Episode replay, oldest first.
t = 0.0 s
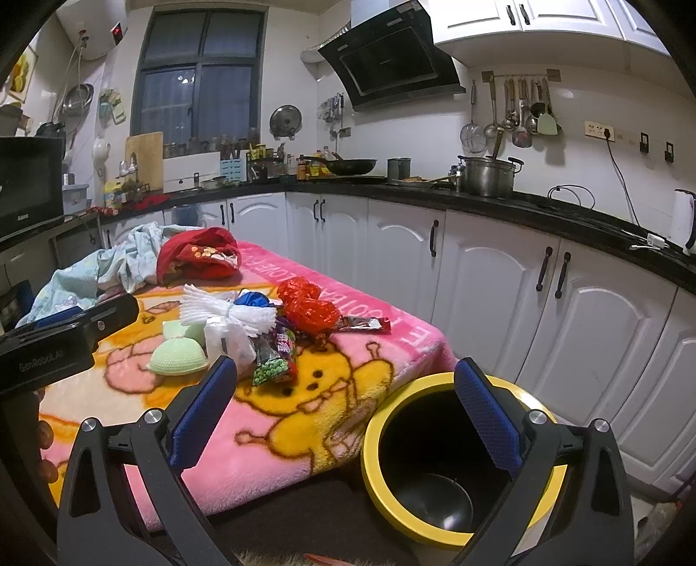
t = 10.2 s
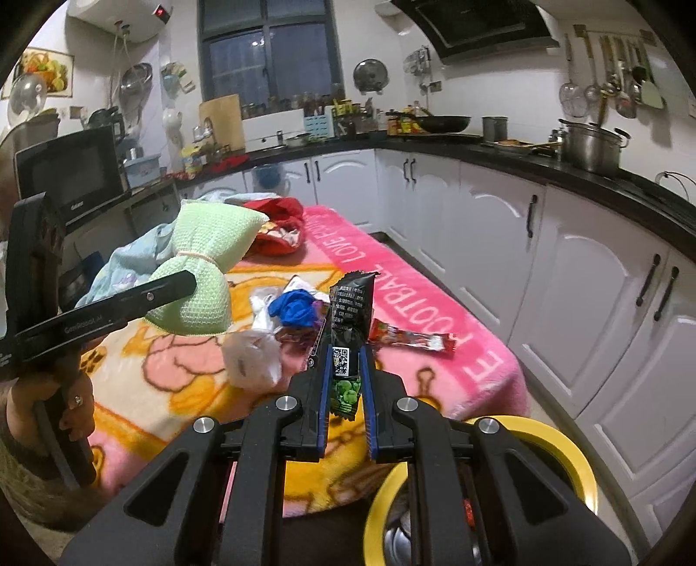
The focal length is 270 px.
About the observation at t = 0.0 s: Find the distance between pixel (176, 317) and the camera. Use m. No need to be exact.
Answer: roughly 0.42 metres
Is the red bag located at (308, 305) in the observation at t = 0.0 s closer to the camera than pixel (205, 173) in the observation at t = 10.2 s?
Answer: yes
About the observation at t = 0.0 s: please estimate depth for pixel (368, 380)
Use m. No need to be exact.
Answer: roughly 0.31 metres
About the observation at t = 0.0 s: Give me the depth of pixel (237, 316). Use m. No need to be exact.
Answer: roughly 0.31 metres
